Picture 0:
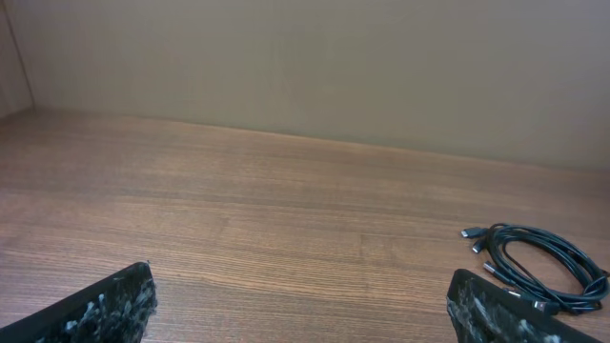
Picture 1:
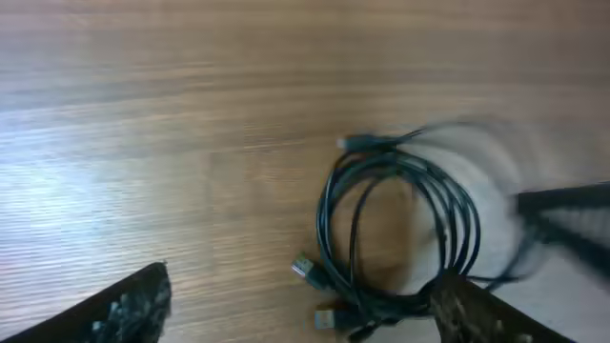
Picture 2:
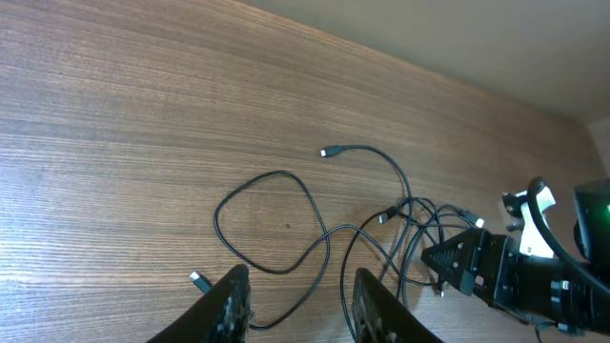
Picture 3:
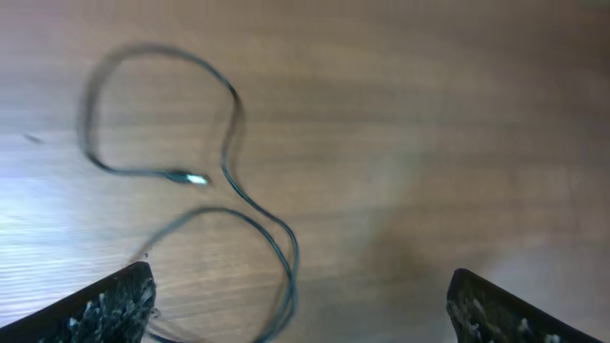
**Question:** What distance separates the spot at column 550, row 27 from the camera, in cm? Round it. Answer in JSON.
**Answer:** {"result_cm": 49}

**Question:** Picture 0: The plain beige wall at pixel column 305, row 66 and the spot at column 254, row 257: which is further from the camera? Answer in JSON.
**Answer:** {"result": "plain beige wall at pixel column 305, row 66"}

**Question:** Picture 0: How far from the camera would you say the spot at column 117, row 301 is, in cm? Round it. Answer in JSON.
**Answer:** {"result_cm": 8}

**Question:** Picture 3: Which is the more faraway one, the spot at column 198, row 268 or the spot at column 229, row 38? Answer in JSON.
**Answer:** {"result": "spot at column 229, row 38"}

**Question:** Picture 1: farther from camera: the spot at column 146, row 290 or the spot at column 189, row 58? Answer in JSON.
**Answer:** {"result": "spot at column 189, row 58"}

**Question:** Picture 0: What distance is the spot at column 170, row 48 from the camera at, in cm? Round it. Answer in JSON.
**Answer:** {"result_cm": 57}

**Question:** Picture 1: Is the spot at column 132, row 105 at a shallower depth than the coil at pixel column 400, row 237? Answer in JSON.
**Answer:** {"result": true}

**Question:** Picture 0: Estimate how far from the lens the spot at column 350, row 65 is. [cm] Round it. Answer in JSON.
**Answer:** {"result_cm": 57}

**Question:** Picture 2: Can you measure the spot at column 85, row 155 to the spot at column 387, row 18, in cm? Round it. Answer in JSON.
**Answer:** {"result_cm": 46}

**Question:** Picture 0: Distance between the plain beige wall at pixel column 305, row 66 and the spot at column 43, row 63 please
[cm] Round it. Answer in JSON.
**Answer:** {"result_cm": 50}

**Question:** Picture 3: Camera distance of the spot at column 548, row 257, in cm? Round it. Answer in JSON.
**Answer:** {"result_cm": 38}

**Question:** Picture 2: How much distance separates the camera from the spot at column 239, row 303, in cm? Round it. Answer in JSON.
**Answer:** {"result_cm": 8}

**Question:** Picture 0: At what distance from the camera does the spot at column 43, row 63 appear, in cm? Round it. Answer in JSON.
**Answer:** {"result_cm": 59}

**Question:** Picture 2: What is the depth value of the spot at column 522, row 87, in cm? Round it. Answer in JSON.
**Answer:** {"result_cm": 67}

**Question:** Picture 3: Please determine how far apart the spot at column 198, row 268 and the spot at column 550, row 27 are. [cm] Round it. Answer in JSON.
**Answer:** {"result_cm": 62}

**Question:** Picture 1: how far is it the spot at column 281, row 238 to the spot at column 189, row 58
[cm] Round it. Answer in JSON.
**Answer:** {"result_cm": 15}

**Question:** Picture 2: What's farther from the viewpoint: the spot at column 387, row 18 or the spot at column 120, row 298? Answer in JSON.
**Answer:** {"result": "spot at column 387, row 18"}

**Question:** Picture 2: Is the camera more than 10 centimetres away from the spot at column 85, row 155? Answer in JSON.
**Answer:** {"result": true}

